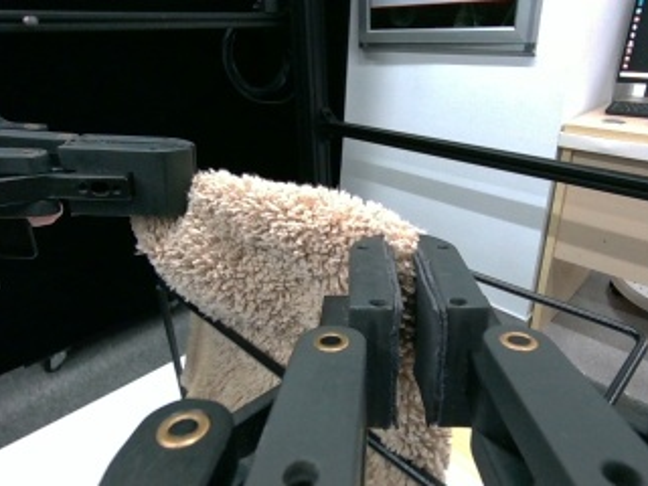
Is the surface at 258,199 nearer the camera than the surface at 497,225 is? Yes.
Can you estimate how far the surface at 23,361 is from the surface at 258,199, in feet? Roughly 5.3 ft in a straight line.
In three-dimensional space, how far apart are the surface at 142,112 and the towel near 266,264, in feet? About 4.2 ft apart.
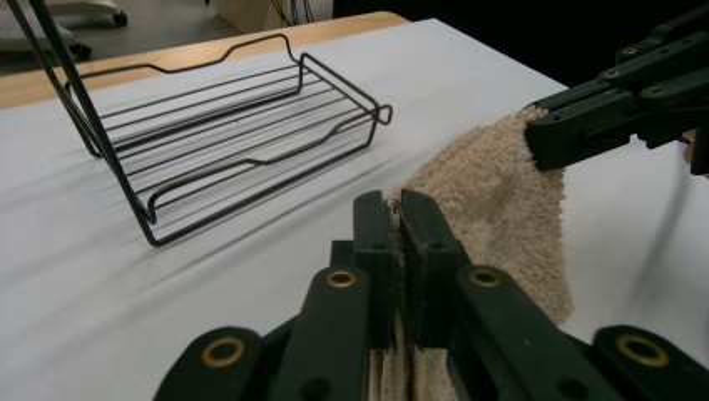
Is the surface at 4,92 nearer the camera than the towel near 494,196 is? No.
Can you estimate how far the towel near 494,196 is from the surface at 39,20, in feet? Roughly 0.6 ft in a straight line.
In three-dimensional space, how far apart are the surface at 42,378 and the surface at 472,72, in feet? About 1.7 ft apart.
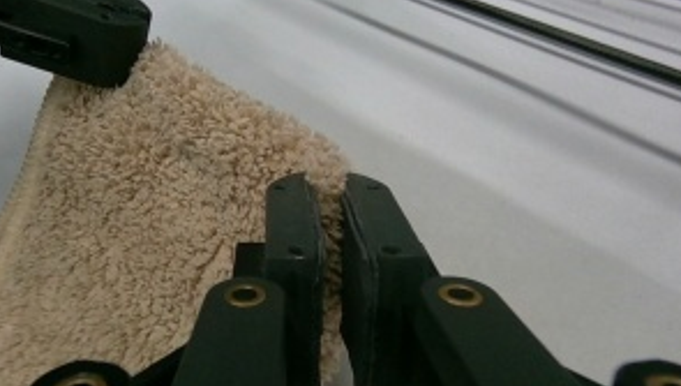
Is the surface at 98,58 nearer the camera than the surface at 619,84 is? Yes.
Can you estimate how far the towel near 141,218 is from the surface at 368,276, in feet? Roughly 0.3 ft in a straight line.
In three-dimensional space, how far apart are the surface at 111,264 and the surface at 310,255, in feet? About 0.3 ft apart.
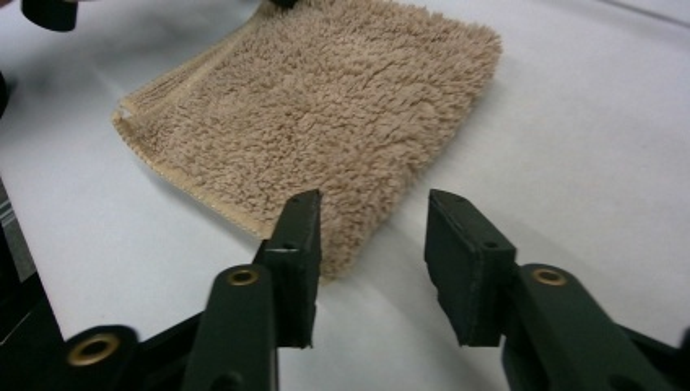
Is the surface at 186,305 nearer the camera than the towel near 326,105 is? Yes.
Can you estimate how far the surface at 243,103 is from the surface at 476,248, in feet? Roughly 0.4 ft in a straight line.
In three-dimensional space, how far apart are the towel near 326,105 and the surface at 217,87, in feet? About 0.2 ft apart.
